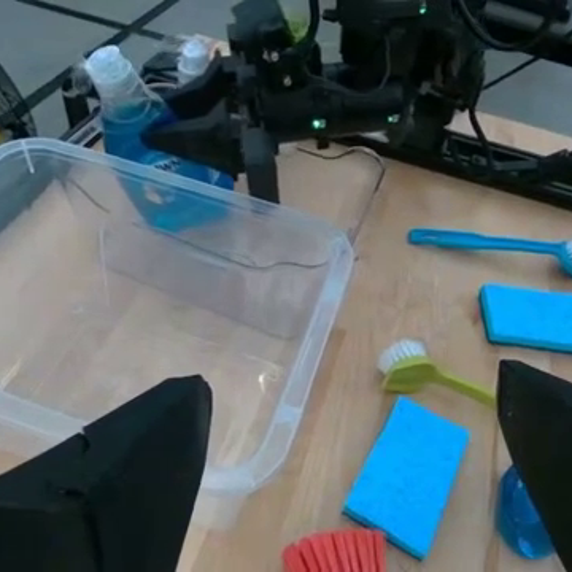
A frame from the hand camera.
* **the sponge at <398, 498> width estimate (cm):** 6.2
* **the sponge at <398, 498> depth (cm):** 35.9
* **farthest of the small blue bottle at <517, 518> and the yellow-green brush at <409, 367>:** yellow-green brush
